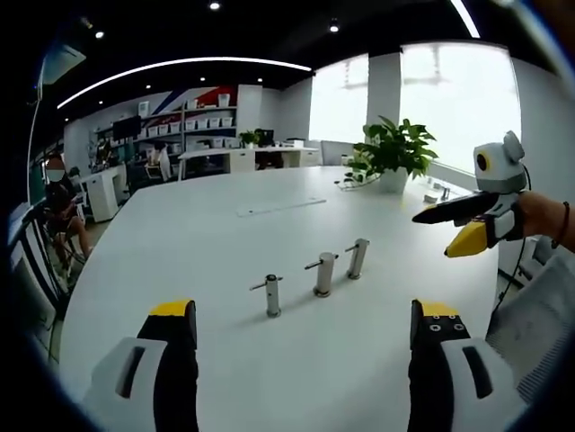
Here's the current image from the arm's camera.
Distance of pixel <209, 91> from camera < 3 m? no
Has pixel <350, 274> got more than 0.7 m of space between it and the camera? no
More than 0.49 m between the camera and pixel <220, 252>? no
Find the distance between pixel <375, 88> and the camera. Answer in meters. 2.346 m
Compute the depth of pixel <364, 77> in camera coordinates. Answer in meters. 2.558 m
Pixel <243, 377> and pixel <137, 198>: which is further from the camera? pixel <137, 198>
